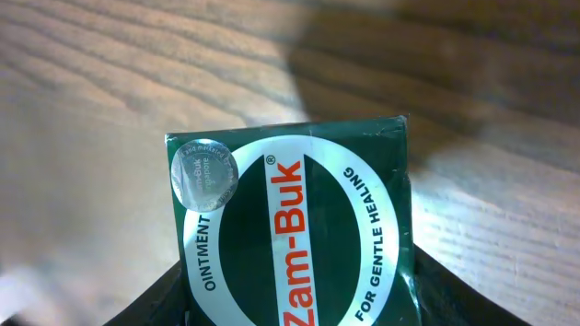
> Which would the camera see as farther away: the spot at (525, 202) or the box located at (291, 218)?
the spot at (525, 202)
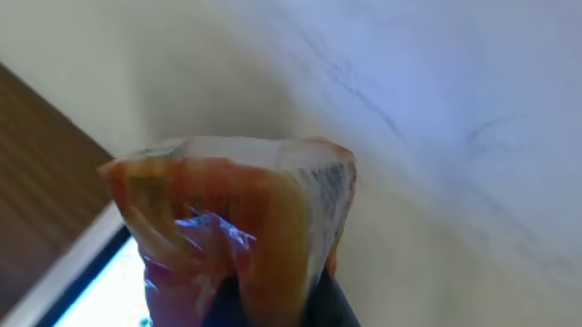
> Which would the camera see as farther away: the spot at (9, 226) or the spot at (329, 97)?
the spot at (9, 226)
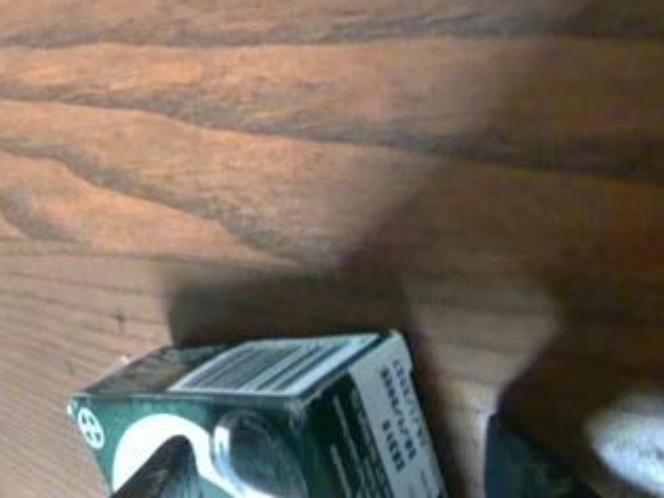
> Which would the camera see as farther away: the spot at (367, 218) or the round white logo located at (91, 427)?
the round white logo located at (91, 427)
